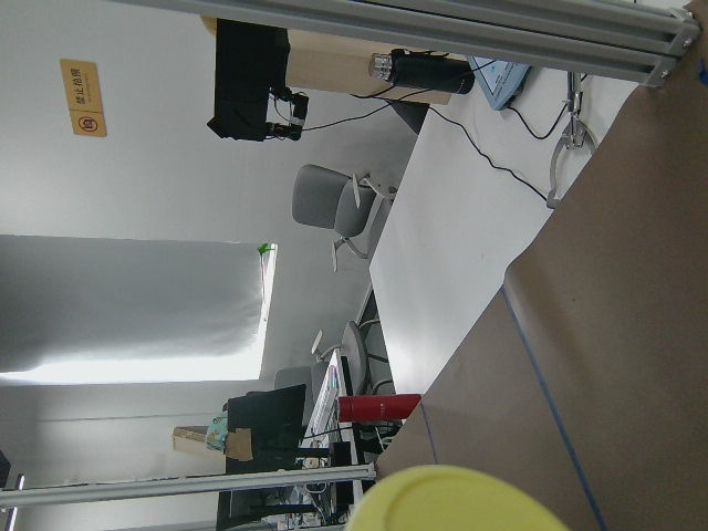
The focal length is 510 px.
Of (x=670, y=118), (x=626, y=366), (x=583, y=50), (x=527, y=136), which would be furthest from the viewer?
(x=527, y=136)

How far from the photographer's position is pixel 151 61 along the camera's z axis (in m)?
2.36

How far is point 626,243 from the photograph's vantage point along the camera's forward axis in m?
0.56

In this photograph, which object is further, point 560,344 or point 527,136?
point 527,136

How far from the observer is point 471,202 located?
3.658 feet

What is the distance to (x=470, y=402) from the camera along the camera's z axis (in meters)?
0.89

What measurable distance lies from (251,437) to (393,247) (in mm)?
1096

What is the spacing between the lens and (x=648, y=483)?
1.718ft

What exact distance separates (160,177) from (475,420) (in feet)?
8.17

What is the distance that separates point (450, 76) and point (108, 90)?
1959 mm

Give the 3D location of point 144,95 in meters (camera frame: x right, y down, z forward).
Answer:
(-1.022, -0.815, 2.477)

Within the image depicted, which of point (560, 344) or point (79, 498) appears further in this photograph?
point (79, 498)

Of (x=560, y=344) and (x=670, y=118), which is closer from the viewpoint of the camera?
(x=670, y=118)

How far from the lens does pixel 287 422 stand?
2.15 meters

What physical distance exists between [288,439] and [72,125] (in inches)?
73.21

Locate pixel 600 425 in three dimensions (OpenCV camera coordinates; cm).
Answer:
(28.4, 18.7, 59.2)

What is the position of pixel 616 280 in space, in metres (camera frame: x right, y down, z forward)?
(0.292, 0.019, 0.572)

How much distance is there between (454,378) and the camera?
950 mm

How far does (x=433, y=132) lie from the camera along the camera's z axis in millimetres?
1319

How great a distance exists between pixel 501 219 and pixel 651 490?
571 mm

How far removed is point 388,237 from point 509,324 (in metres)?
0.89

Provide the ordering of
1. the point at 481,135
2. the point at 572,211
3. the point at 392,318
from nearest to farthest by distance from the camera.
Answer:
the point at 572,211 → the point at 481,135 → the point at 392,318

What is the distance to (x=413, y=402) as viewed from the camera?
52.26 inches
